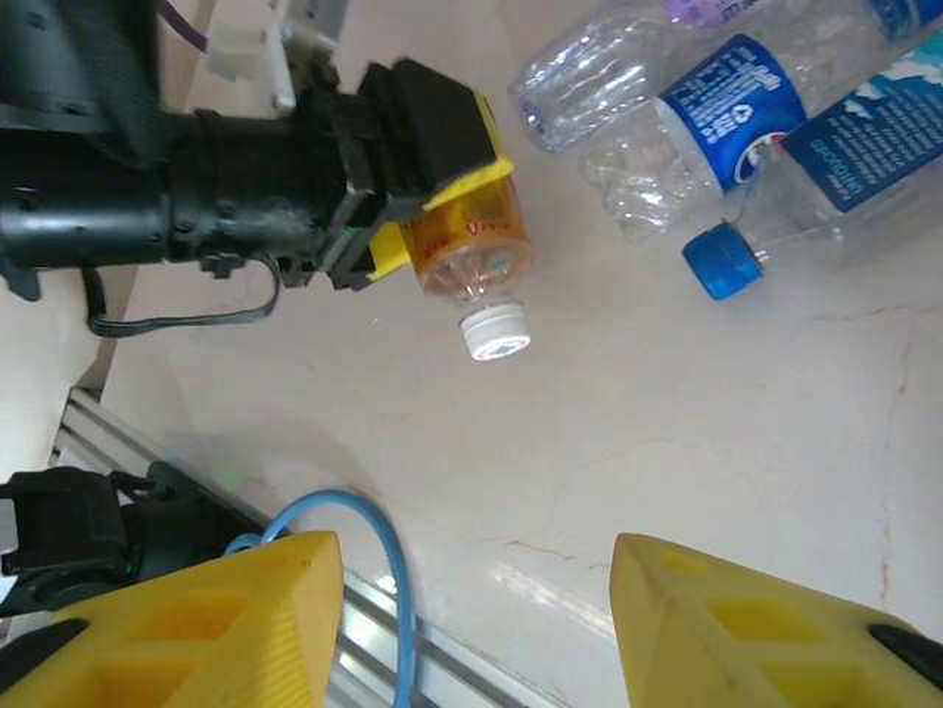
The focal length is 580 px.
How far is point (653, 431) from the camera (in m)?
0.29
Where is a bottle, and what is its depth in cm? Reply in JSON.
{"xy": [469, 247], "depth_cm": 26.1}
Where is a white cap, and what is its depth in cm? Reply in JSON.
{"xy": [495, 331], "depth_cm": 26.7}
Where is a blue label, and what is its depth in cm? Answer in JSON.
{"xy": [738, 103], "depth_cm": 23.7}
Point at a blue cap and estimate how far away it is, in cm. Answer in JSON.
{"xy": [722, 258], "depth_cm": 24.5}
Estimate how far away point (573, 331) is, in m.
0.32
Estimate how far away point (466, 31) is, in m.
0.40
